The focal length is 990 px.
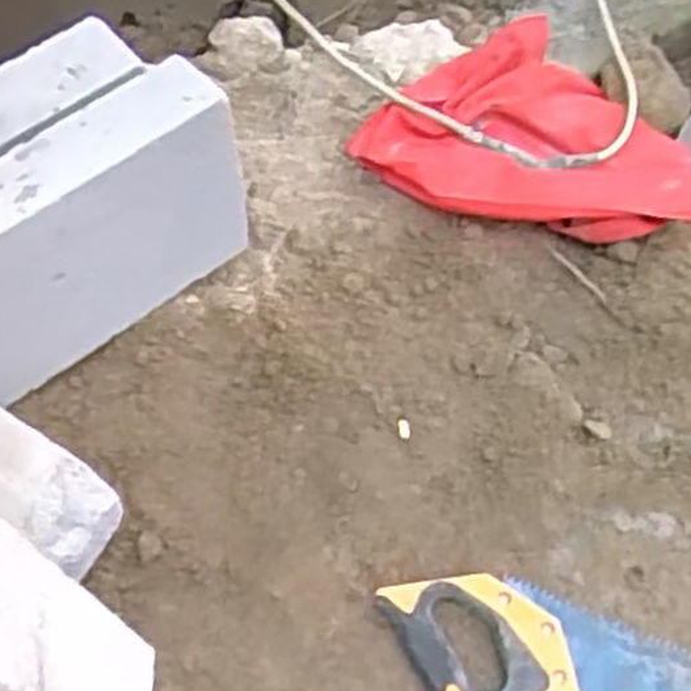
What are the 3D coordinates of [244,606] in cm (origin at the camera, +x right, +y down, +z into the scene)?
(-8.5, 21.9, 81.9)

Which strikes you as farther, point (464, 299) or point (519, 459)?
point (464, 299)

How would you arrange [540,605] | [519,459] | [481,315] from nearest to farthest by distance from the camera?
[540,605] < [519,459] < [481,315]

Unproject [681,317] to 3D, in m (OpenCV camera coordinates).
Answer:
(0.325, -0.026, 0.967)

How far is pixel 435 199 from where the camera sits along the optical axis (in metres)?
1.04

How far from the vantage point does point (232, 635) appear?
80.9 cm

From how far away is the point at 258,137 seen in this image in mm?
1091

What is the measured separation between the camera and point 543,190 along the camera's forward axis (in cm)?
102.1

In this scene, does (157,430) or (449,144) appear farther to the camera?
(449,144)

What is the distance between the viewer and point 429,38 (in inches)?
44.85

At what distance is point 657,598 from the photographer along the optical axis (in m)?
0.83

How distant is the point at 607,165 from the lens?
3.476 feet

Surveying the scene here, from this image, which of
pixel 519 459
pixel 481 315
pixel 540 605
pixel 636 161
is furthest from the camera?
pixel 636 161

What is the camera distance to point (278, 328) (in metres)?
0.97

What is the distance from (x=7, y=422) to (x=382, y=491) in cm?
33.0

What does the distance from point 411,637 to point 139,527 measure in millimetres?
255

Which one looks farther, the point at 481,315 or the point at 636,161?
the point at 636,161

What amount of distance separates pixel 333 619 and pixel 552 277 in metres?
0.41

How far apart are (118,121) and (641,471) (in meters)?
0.56

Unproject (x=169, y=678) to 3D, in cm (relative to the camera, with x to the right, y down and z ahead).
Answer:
(-14.3, 27.2, 79.3)

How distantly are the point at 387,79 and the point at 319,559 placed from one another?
56.3 centimetres

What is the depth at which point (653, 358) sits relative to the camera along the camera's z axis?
3.190ft

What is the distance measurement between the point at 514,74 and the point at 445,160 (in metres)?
0.13
